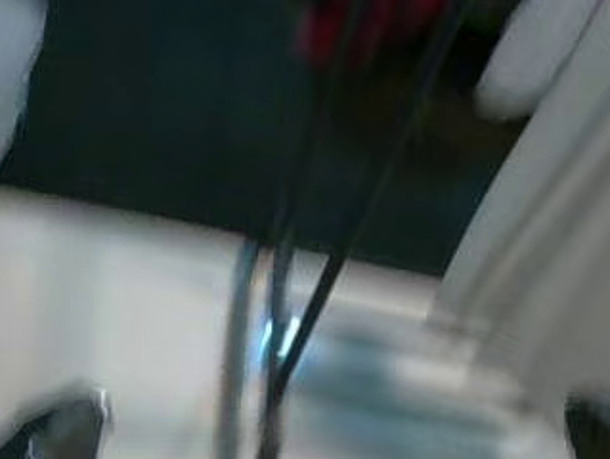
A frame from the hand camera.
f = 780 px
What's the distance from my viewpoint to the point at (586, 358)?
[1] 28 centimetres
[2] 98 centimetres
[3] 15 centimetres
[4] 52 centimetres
[2]
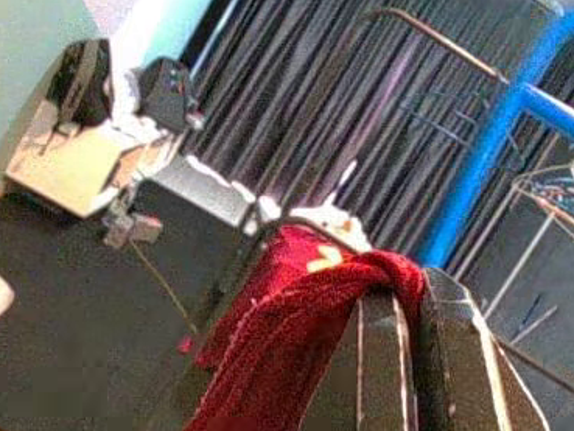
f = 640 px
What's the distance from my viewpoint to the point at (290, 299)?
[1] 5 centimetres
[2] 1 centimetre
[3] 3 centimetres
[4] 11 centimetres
[4]
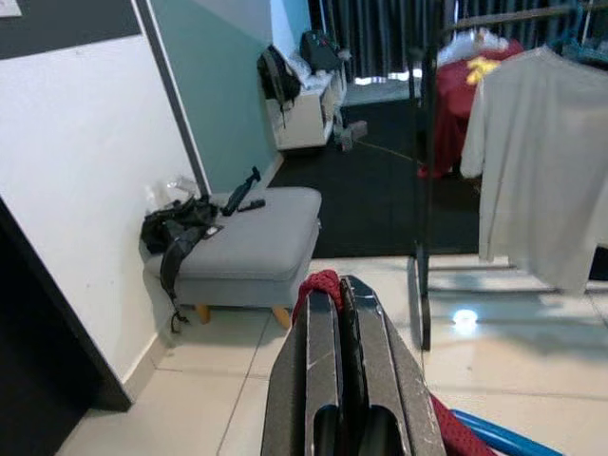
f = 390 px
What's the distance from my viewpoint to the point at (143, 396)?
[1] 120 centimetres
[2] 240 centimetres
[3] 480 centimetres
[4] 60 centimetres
[1]
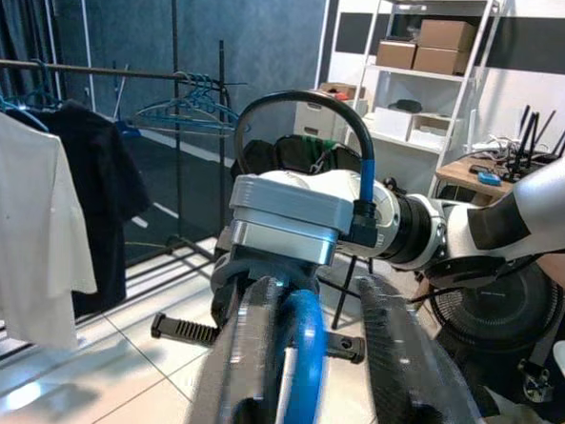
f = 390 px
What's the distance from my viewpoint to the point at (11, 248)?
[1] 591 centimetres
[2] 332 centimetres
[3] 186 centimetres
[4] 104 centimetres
[4]
